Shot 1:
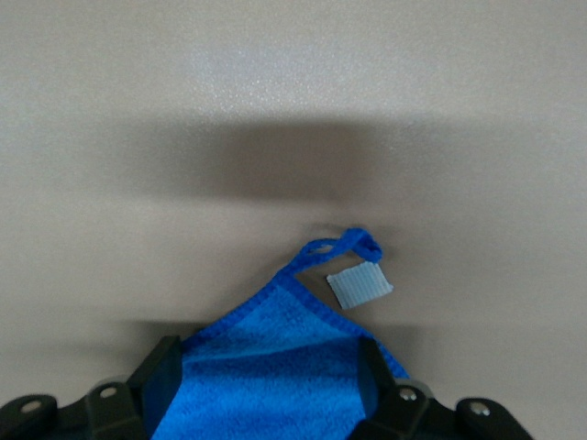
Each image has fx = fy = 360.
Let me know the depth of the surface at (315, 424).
0.160 m
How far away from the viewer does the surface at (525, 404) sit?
0.157 m
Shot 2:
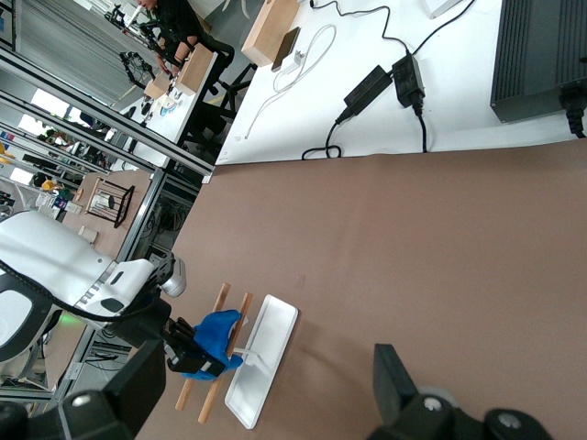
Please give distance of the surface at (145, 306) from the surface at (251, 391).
0.314 m
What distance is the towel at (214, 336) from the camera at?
0.594 m
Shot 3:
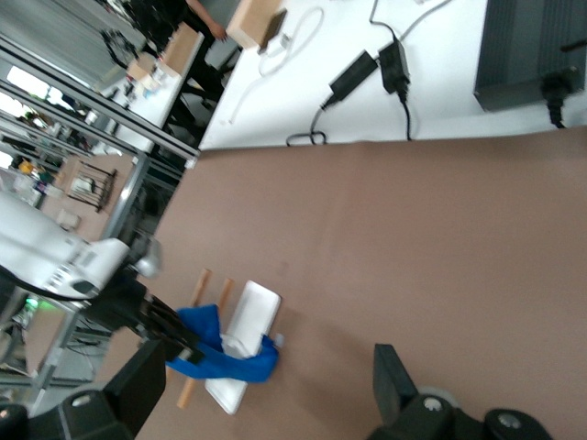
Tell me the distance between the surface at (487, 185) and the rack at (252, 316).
0.490 m
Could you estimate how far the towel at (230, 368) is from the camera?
0.586 m
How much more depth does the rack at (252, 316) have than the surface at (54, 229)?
0.269 m
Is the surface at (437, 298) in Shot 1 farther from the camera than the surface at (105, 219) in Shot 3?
no
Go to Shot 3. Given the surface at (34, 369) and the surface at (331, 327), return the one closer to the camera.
the surface at (331, 327)
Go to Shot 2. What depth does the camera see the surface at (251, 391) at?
0.697 m
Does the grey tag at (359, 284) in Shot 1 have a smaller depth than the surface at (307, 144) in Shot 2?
yes
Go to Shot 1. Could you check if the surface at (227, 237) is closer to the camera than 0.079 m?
no
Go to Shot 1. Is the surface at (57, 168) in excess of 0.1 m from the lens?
yes
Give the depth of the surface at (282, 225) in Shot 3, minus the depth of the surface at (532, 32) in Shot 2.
0.270 m
